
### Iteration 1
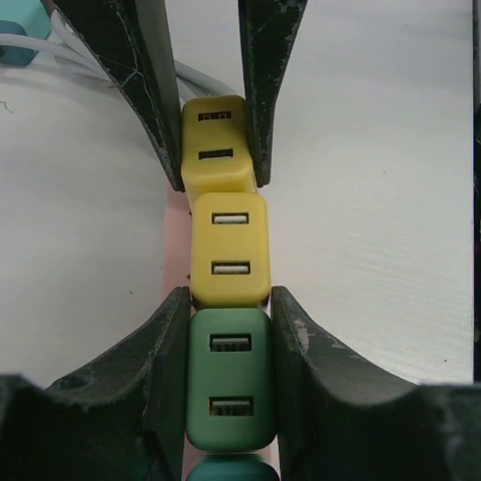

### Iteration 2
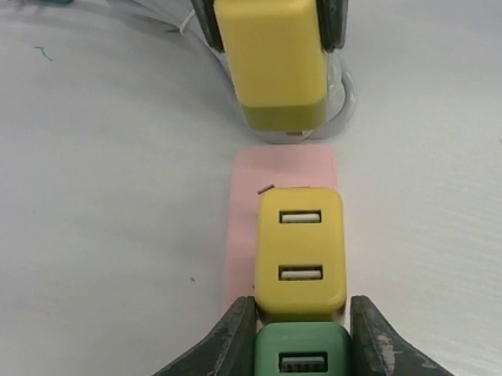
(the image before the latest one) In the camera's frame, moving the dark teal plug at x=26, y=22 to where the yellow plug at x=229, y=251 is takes 14.6 cm right, 15.7 cm down and 15.9 cm back.
